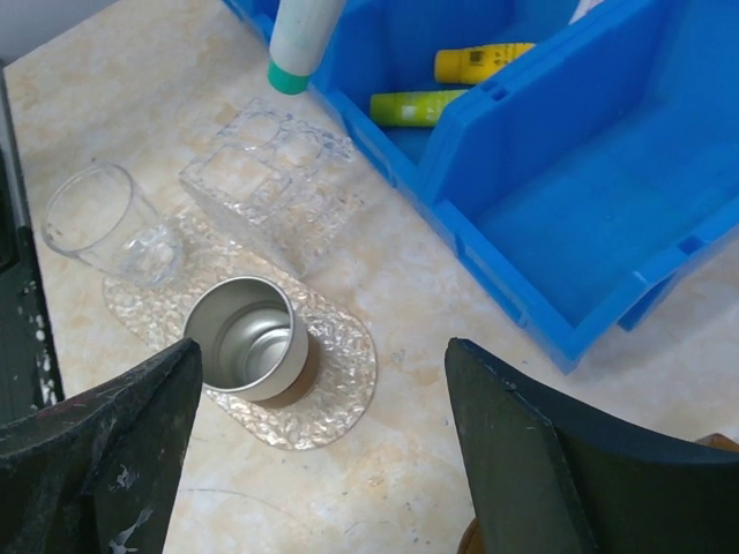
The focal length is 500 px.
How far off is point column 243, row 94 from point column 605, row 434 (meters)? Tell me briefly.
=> Approximately 0.537 metres.
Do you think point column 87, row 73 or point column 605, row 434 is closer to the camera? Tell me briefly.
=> Going with point column 605, row 434.
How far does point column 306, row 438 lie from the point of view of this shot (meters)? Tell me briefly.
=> About 0.359 metres.
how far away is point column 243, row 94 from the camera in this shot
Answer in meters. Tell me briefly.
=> Somewhere near 0.536 metres.
